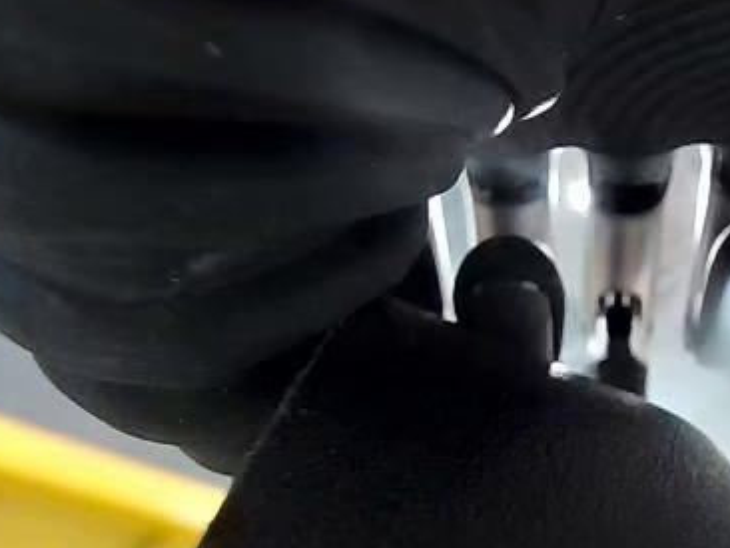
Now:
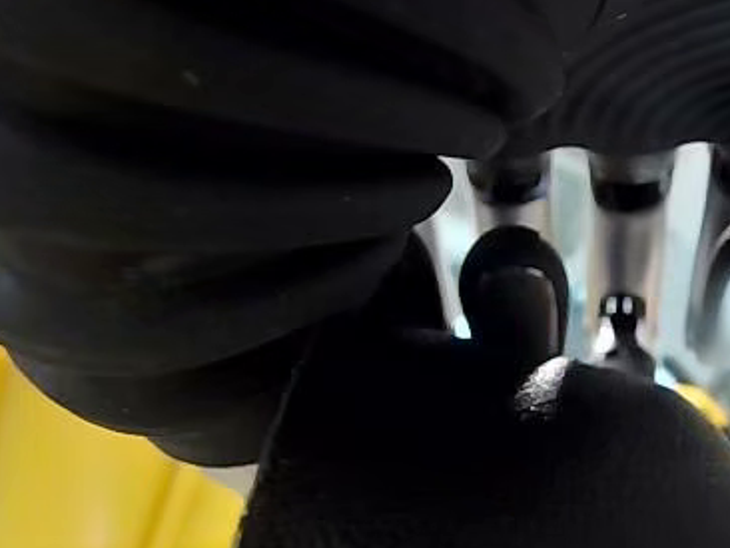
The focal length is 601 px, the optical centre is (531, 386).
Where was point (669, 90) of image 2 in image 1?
on the gripper
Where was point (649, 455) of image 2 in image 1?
on the gripper
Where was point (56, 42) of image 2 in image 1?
on the gripper
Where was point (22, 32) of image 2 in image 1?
on the gripper
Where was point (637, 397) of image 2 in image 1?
on the gripper
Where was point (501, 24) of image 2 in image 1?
on the gripper
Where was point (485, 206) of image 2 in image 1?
on the gripper
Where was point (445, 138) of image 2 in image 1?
on the gripper
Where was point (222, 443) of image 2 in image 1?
on the gripper
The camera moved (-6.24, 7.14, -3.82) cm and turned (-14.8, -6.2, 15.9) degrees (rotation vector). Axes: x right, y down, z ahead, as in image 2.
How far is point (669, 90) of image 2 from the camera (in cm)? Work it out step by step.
Match in image 1: it moves with the camera, so can't triangulate
Estimated depth ≈ 8.3 cm
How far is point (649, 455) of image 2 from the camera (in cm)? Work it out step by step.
Match in image 1: it moves with the camera, so can't triangulate
Estimated depth ≈ 6.0 cm
